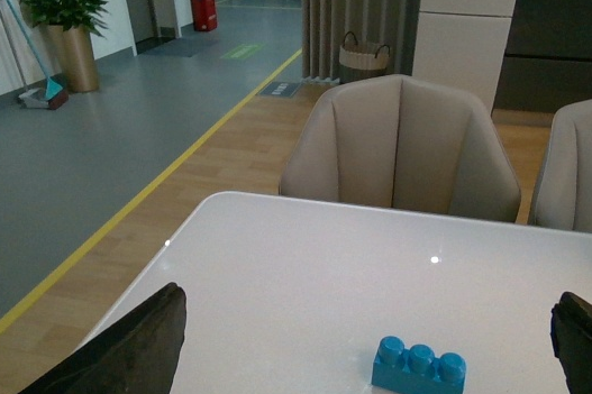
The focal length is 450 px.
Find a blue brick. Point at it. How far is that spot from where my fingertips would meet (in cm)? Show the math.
Where the fingertips would meet: at (365, 302), depth ≈ 10.2 cm
Blue brick: at (406, 370), depth ≈ 45.6 cm
Ahead = object depth − fingertip depth = 45.6 − 10.2 = 35.4 cm
Right of the fingertips ≈ 7.3 cm
Down from the fingertips ≈ 14.5 cm
Straight-line distance = √(ahead² + right² + down²) = √(35.4² + 7.3² + 14.5²) = 38.9 cm
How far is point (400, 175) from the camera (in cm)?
86.9
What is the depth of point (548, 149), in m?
0.793
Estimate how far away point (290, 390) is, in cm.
48.5
